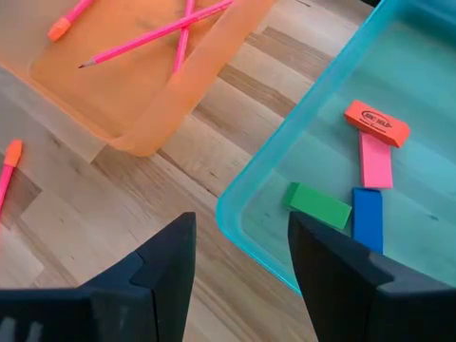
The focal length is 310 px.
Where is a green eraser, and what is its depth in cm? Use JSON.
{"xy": [316, 205], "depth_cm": 23.8}
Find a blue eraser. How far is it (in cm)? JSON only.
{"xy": [367, 218], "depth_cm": 23.0}
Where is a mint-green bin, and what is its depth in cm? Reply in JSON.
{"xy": [439, 180], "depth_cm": 24.0}
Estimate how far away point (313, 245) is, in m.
0.084
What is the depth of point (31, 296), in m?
0.036
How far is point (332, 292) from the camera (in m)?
0.074
